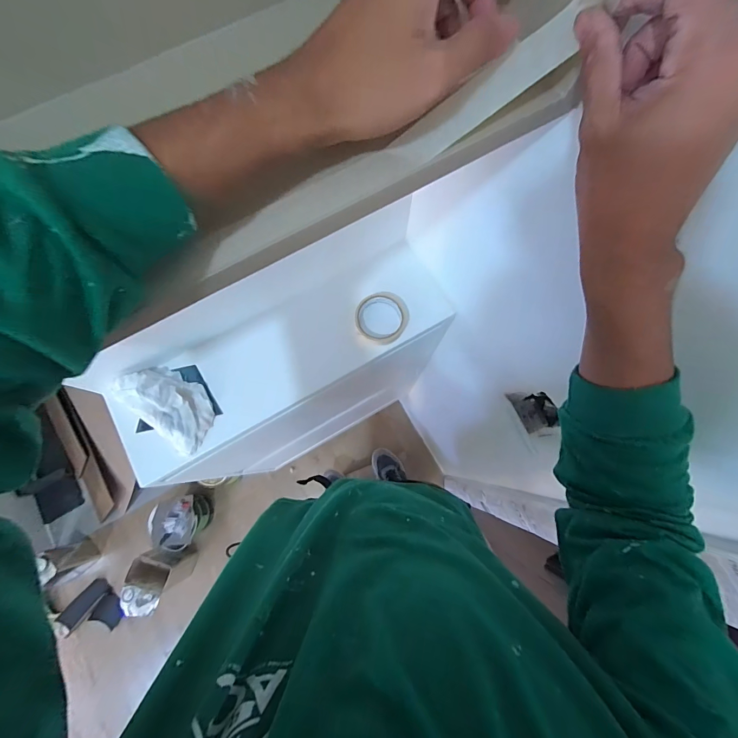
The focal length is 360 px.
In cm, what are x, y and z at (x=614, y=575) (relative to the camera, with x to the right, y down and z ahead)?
(17.5, 14.7, 25.8)

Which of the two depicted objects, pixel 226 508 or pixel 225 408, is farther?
pixel 226 508

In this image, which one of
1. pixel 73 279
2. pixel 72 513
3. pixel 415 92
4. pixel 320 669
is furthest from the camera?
pixel 72 513

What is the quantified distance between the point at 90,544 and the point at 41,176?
1.908m

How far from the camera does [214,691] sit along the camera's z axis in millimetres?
202

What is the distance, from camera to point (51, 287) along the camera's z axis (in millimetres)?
157

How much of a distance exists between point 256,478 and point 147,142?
1652 mm

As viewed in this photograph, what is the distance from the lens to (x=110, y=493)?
1522 mm

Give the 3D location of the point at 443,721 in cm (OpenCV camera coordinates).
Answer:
(3.8, 18.2, 18.6)

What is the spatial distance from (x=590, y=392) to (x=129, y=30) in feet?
2.444

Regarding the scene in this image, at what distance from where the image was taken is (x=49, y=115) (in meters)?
0.251

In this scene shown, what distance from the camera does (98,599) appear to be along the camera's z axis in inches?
59.88

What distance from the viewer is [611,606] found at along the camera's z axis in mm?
248

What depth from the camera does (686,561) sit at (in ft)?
0.840

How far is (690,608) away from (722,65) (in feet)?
0.976

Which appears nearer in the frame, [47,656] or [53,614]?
[47,656]

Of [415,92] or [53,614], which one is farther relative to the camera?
[53,614]

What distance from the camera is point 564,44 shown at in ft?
0.711

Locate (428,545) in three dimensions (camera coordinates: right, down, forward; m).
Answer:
(0.060, 0.179, 0.365)

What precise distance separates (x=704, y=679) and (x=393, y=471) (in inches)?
49.86

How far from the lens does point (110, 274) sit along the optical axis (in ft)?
0.554

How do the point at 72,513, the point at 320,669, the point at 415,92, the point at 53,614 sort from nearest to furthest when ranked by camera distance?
the point at 415,92 → the point at 320,669 → the point at 53,614 → the point at 72,513

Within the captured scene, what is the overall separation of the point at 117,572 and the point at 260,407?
1.501 metres
